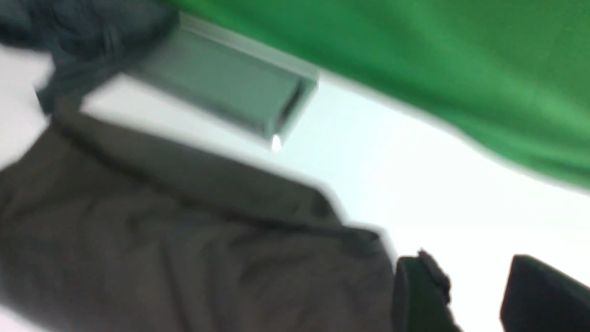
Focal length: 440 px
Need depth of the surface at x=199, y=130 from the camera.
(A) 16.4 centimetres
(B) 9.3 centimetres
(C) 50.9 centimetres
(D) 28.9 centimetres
C

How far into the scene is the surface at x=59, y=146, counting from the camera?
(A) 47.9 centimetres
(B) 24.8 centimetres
A

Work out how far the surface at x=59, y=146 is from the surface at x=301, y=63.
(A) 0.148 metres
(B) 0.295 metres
B

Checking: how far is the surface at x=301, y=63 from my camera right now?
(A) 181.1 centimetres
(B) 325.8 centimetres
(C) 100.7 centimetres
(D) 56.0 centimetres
D

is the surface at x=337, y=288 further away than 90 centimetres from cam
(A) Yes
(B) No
B

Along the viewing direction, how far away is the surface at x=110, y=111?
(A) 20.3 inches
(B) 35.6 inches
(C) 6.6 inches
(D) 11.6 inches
A

